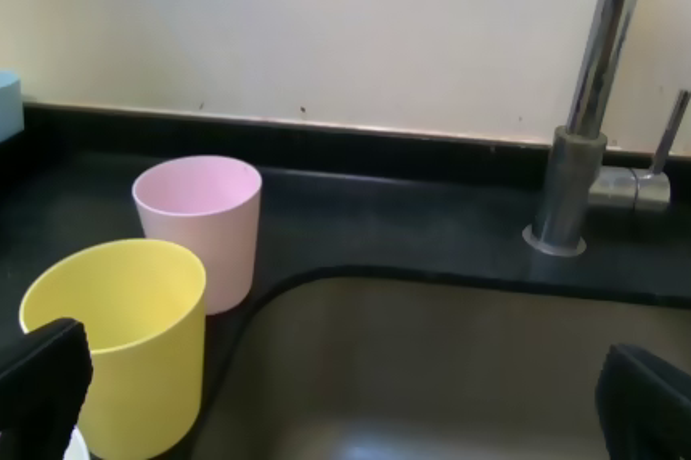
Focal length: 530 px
Suppose someone exchanges the positions of the faucet and the pink cup; where would the faucet sit relative to the pink cup in the photo, right or left?

left

From the camera's viewpoint, should the pink cup be moved right or left to close the sideways gap to the faucet?

right

